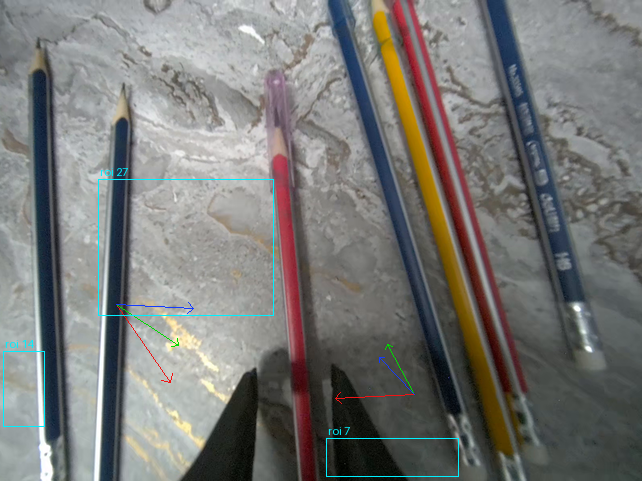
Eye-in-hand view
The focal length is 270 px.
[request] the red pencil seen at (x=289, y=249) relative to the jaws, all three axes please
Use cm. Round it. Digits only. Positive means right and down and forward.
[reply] (0, -4, 3)
